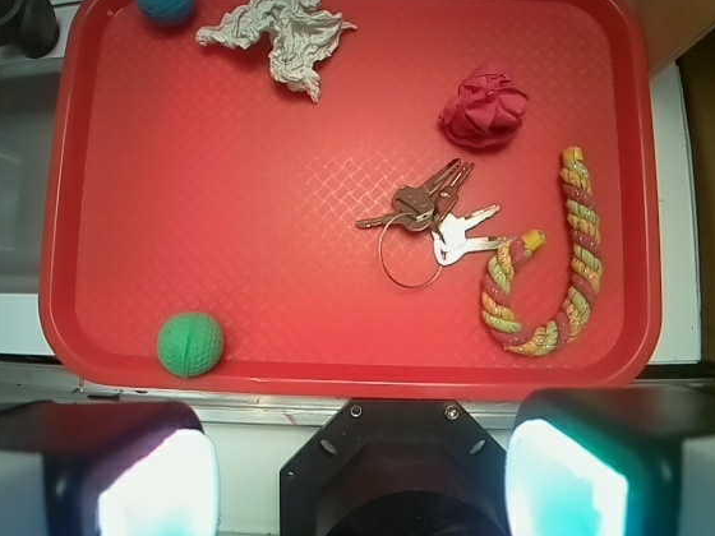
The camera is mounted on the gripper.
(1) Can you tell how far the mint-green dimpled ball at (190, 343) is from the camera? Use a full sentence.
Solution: The distance between the camera and the mint-green dimpled ball at (190, 343) comes out to 233 millimetres.
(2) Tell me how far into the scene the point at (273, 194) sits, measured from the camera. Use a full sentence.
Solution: Along the camera's viewing axis, the point at (273, 194) is 274 millimetres out.
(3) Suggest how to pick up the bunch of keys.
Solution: pinch the ring or a key and lift
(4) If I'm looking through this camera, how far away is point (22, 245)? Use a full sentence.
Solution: The picture puts point (22, 245) at a depth of 279 millimetres.
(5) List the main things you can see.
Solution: keys on a ring, twisted rope, two balls, crumpled pieces, tray
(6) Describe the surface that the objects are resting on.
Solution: a red plastic tray with a textured base
